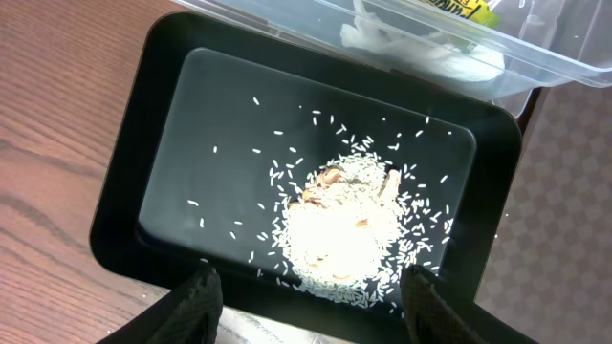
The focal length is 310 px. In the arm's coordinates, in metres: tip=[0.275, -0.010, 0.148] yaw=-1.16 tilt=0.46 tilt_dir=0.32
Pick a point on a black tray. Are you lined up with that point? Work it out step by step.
Black tray: pixel (211, 63)
Where the gripper would land: (298, 216)
Gap right in the picture ≈ -0.070 m
Gap up in the picture ≈ 0.122 m
Picture right, in the arm's axes = (cos(yaw), sin(yaw)) = (cos(-1.16), sin(-1.16)) = (0.399, -0.917)
Picture up, in the arm's axes = (-sin(yaw), cos(yaw)) = (0.917, 0.399)
Move = gap right × picture right + gap up × picture up = -0.070 × (0.399, -0.917) + 0.122 × (0.917, 0.399) = (0.084, 0.113) m
Target = tip + move = (0.275, -0.010) + (0.084, 0.113) = (0.359, 0.103) m
Length of the move = √(0.084² + 0.113²) = 0.141 m
Lined up (within 0.02 m)? 0.141 ≥ 0.02, so no
